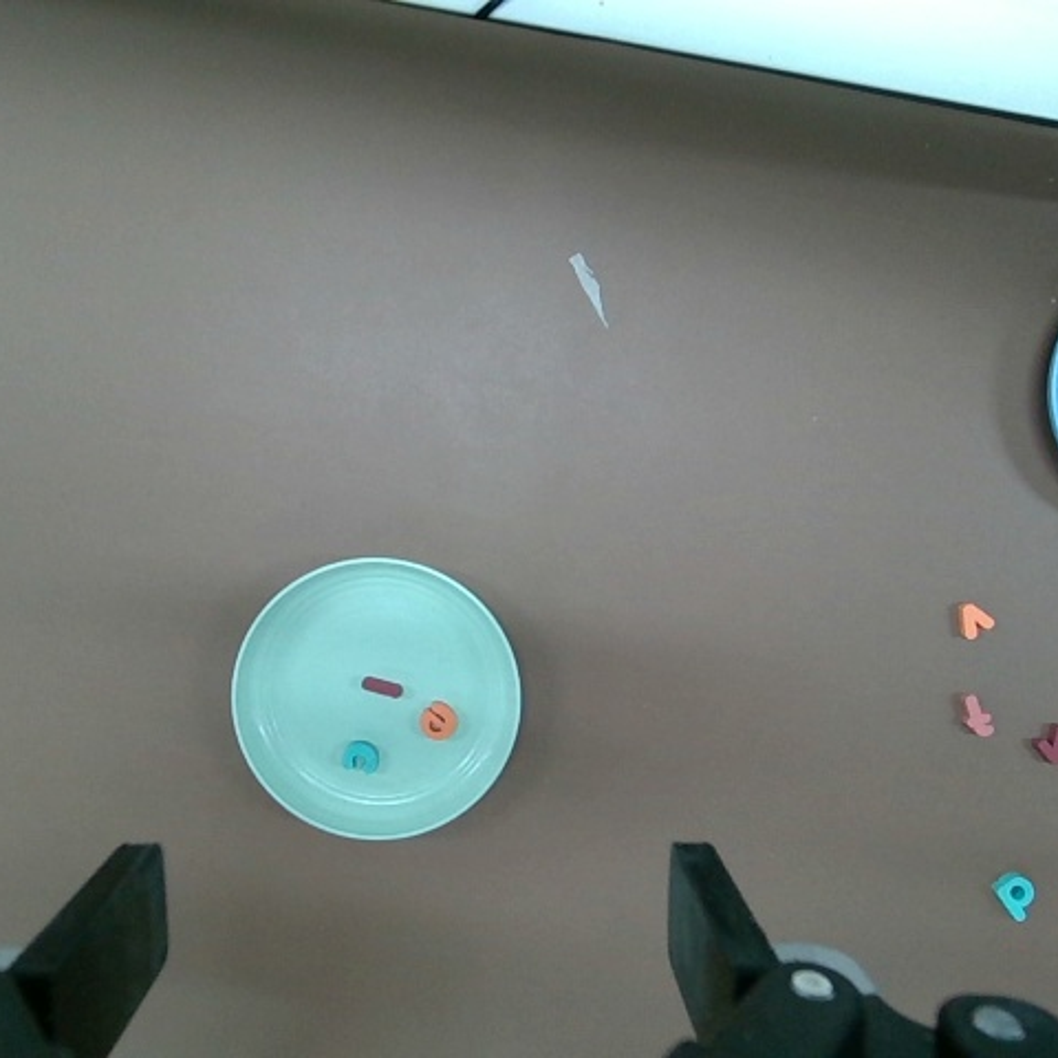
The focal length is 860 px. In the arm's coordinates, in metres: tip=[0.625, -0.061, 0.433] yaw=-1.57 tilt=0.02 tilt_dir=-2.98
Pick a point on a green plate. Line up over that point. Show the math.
Green plate: pixel (395, 622)
Going straight down, the gripper lands at: (458, 559)
Offset right in the picture ~ -0.045 m
Offset up in the picture ~ -0.042 m
Picture right, in the arm's axes = (cos(yaw), sin(yaw)) = (cos(-1.57), sin(-1.57)) = (0.001, -1.000)
Picture up, in the arm's axes = (-sin(yaw), cos(yaw)) = (1.000, 0.001)
Move = offset right * picture right + offset up * picture up = -0.045 * (0.001, -1.000) + (-0.042) * (1.000, 0.001) = (-0.042, 0.045) m
Goal = tip + move = (0.625, -0.061) + (-0.042, 0.045) = (0.583, -0.016) m
Length of the move = sqrt((-0.042)**2 + 0.045**2) = 0.062 m
Already lined up (within 0.02 m)? 0.062 >= 0.02, so no
